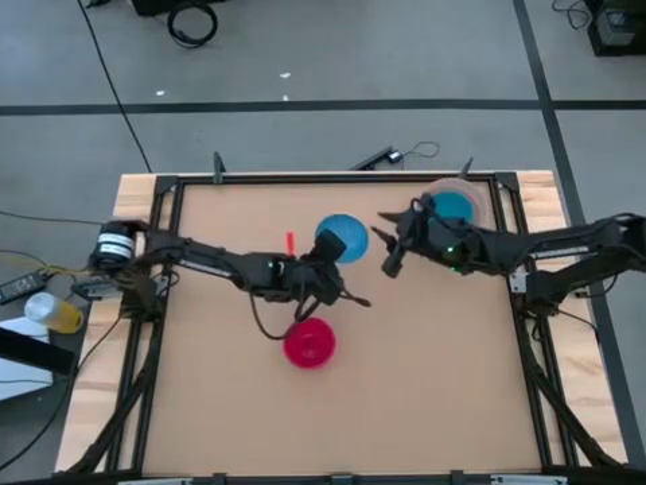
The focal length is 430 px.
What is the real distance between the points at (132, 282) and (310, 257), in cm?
34.4
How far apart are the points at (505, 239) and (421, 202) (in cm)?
17.3
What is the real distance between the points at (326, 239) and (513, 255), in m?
0.35
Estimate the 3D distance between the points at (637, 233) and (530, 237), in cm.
16.4
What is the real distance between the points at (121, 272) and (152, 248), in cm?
7.1
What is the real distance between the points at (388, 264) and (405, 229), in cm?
8.4
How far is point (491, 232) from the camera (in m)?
0.79
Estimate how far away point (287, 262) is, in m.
0.81
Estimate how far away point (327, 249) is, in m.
0.88
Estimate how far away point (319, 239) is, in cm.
87.9
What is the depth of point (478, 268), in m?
0.76
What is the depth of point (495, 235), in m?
0.78
